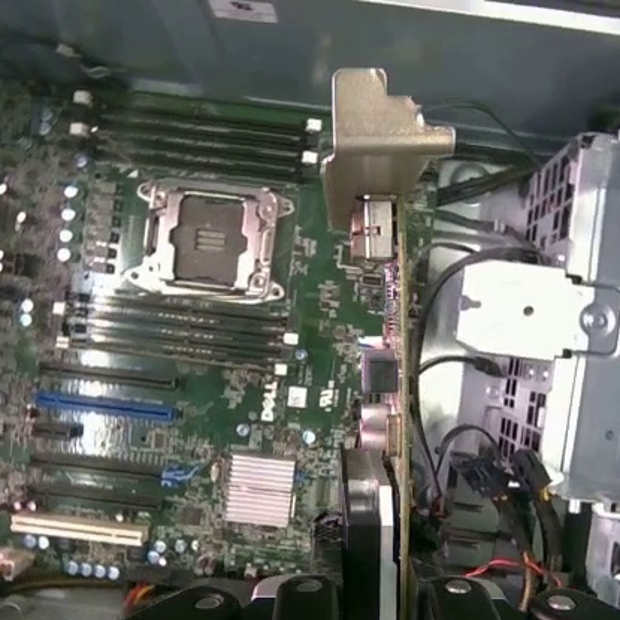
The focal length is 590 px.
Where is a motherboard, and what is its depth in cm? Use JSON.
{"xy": [175, 317], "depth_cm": 38.5}
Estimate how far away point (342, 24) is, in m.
0.276
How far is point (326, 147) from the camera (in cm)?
37.8
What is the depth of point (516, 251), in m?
0.319
